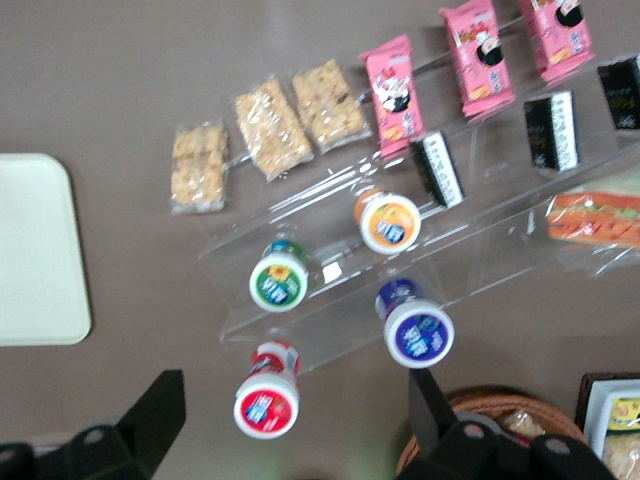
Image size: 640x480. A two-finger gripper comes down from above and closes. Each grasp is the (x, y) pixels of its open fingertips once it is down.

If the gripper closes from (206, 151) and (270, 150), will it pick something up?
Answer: No

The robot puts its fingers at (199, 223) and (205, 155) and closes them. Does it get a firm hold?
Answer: No

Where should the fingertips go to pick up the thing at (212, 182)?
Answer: [[169, 168], [235, 166]]

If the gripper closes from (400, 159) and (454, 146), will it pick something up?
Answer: Yes

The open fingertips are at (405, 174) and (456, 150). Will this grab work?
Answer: Yes

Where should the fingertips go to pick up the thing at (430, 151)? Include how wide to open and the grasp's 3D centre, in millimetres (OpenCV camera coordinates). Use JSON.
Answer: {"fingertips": [[404, 166], [459, 164]], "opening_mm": 58, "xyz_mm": [112, -79, 402]}

